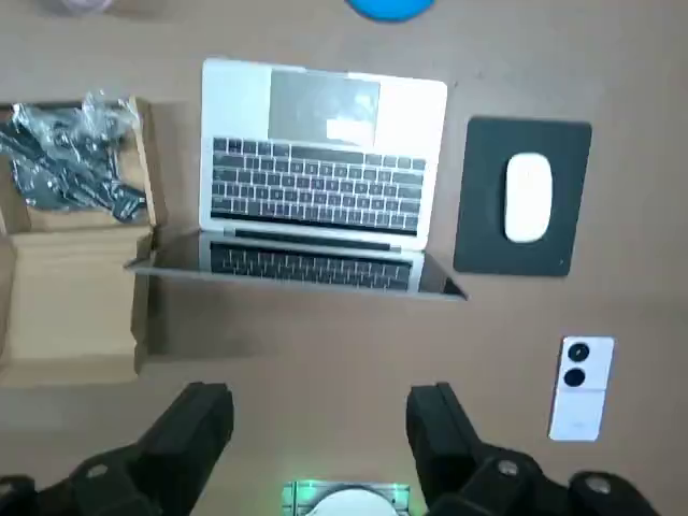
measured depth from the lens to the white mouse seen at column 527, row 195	0.527 m
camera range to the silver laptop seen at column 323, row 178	0.539 m
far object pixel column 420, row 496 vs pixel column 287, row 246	pixel column 420, row 496
